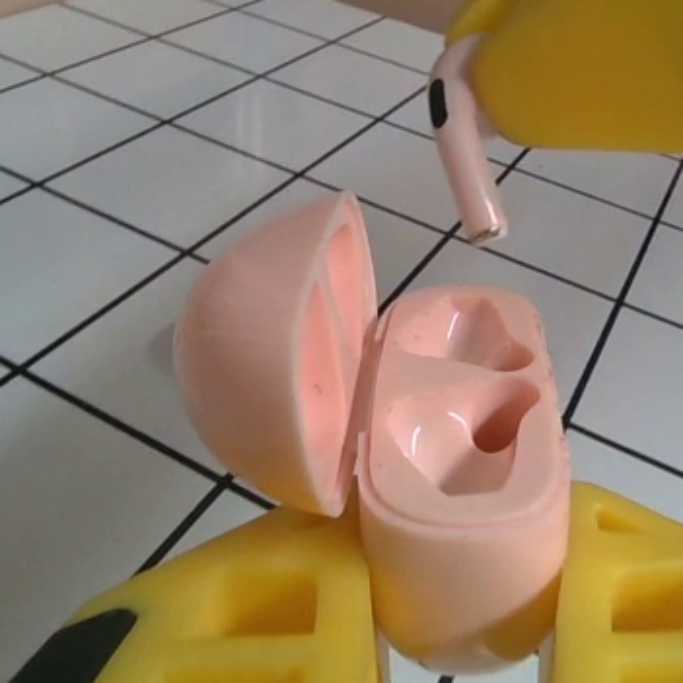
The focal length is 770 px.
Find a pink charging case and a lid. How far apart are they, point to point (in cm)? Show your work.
Pink charging case: at (417, 411), depth ≈ 8.0 cm
Lid: at (279, 314), depth ≈ 6.8 cm
Offset in the image plane ≈ 1.6 cm
Depth offset = 8.0 - 6.8 = 1.2 cm
Total distance = √(offset in the image plane² + depth offset²) = √(1.6² + 1.2²) = 2.0 cm
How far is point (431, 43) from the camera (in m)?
0.680
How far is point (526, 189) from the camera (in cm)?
49.1
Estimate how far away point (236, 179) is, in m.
0.444
